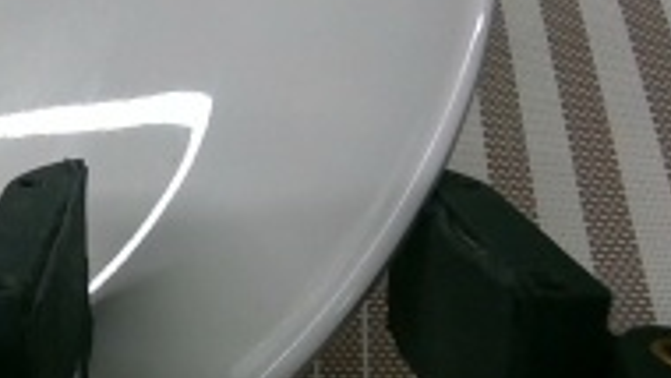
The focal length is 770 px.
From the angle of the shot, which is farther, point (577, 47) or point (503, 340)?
point (577, 47)

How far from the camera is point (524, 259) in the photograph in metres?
0.077

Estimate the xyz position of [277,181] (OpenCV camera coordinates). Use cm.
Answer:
(-0.7, -0.1, 9.3)

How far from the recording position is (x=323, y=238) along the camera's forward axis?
0.288 feet

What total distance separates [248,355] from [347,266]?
0.014 meters

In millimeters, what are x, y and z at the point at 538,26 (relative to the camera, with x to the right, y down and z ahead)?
(63, -52, 262)

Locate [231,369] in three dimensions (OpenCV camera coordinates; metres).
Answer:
(-0.011, 0.019, 0.081)

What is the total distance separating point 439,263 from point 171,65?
51 millimetres

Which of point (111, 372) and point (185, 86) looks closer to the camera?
point (111, 372)

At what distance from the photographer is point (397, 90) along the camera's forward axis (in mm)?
92

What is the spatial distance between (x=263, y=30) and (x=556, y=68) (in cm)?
16.6

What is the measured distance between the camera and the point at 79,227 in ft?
0.274

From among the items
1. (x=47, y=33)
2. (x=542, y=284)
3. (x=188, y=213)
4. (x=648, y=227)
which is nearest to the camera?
(x=542, y=284)

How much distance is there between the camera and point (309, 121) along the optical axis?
9.5 cm

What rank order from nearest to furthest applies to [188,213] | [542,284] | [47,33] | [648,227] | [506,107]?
1. [542,284]
2. [188,213]
3. [47,33]
4. [648,227]
5. [506,107]

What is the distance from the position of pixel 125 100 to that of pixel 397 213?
49 millimetres

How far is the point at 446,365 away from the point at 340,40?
0.134ft

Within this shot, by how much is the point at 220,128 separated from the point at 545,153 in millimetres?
156

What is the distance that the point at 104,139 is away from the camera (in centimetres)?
10.8

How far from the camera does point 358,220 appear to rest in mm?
87

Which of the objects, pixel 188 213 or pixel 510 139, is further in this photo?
pixel 510 139

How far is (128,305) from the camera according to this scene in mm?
89

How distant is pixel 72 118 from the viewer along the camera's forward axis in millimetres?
114
